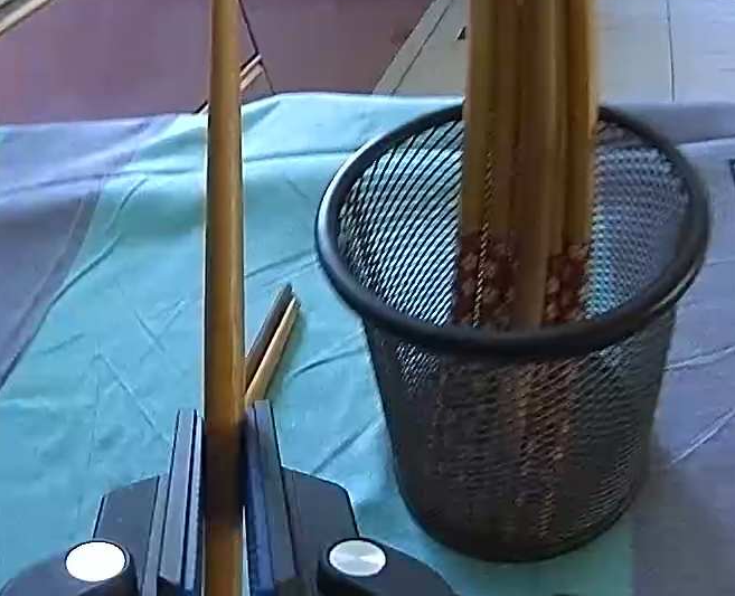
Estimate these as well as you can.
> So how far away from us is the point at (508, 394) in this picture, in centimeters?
around 13.6 cm
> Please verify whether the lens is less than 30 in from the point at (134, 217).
yes
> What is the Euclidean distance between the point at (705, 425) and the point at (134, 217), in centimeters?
around 28.4 cm
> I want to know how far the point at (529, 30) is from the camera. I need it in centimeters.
around 16.3 cm
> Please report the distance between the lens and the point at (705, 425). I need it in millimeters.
around 205 mm
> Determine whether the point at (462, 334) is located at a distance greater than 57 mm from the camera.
yes
